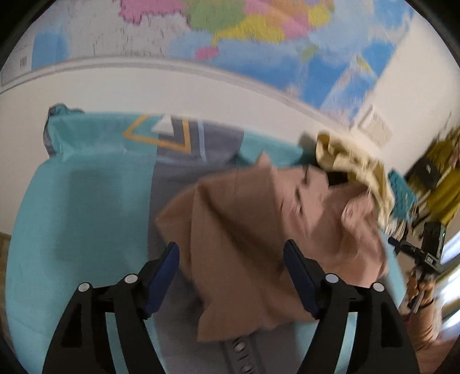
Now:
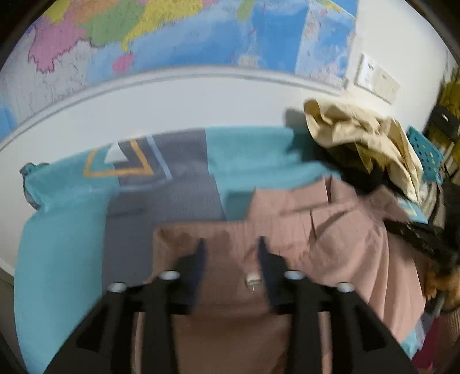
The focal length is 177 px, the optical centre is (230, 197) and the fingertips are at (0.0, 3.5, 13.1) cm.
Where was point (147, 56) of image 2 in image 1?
[228, 57]
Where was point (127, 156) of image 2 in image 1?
[174, 131]
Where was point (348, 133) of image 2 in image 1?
[345, 164]
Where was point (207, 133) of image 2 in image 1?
[245, 134]
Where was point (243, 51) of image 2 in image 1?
[294, 84]
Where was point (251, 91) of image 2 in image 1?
[286, 113]
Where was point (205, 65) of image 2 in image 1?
[265, 83]
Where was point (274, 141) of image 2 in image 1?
[287, 154]
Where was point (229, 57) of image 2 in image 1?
[283, 84]
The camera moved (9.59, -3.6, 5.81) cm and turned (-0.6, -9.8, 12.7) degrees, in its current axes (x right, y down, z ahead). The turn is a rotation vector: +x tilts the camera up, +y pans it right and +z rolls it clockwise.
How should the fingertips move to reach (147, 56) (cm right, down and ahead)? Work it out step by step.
Match in image 1: (228, 57)
Lens distortion: too large to triangulate
Estimated depth ~ 16.2 cm
Right of the camera ~ -11.1 cm
Down from the camera ~ -19.2 cm
From the fingertips = (right, down, depth) - fingertips = (-11.1, -19.2, 16.2) - (0.0, 3.5, 13.1) = (-11.1, -22.7, 3.1) cm
Would the fingertips close on that exact spot? no
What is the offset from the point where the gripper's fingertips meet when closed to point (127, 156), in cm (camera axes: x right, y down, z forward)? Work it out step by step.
Match in image 1: (174, 131)
Lens distortion: too large to triangulate
Estimated depth ~ 25.1 cm
Right of the camera ~ -17.0 cm
Down from the camera ~ -6.8 cm
From the fingertips = (right, down, depth) - fingertips = (-17.0, -6.8, 25.1) - (0.0, 3.5, 13.1) = (-17.0, -10.3, 12.0) cm
Would the fingertips close on that exact spot? no
